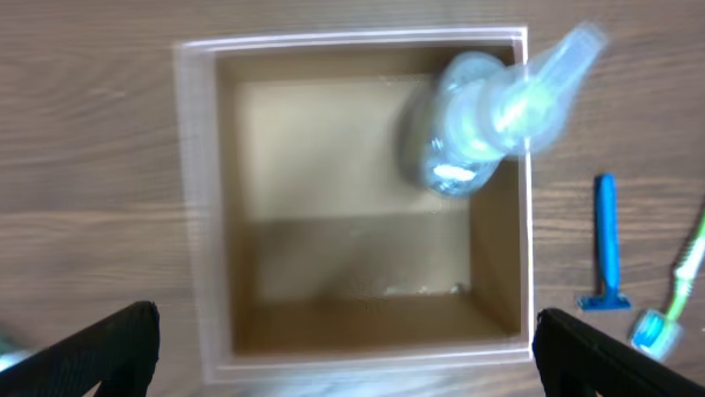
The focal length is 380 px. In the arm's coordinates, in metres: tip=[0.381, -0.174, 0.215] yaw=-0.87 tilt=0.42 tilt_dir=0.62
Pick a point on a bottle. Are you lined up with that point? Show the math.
Bottle: at (502, 107)
Going straight down, the gripper lands at: (340, 216)
Error right in the image ≈ 0.066 m
Error up in the image ≈ 0.065 m
Image right, in the arm's axes = (cos(yaw), sin(yaw)) = (cos(-0.87), sin(-0.87)) = (0.645, -0.764)
Image up, in the arm's axes = (-sin(yaw), cos(yaw)) = (0.764, 0.645)
Move = error right × image right + error up × image up = 0.066 × (0.645, -0.764) + 0.065 × (0.764, 0.645) = (0.092, -0.008) m
New position = tip + move = (0.381, -0.174) + (0.092, -0.008) = (0.473, -0.182) m
Distance to move = √(0.092² + (-0.008)²) = 0.092 m
Lined up (within 0.02 m)? 0.092 ≥ 0.02, so no
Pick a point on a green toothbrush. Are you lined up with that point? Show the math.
Green toothbrush: at (656, 334)
Going straight down, the gripper lands at: (340, 216)
Error right in the image ≈ 0.267 m
Error up in the image ≈ -0.097 m
Image right, in the arm's axes = (cos(yaw), sin(yaw)) = (cos(-0.87), sin(-0.87)) = (0.645, -0.764)
Image up, in the arm's axes = (-sin(yaw), cos(yaw)) = (0.764, 0.645)
Move = error right × image right + error up × image up = 0.267 × (0.645, -0.764) + (-0.097) × (0.764, 0.645) = (0.098, -0.267) m
New position = tip + move = (0.381, -0.174) + (0.098, -0.267) = (0.479, -0.441) m
Distance to move = √(0.098² + (-0.267)²) = 0.284 m
Lined up (within 0.02 m)? 0.284 ≥ 0.02, so no
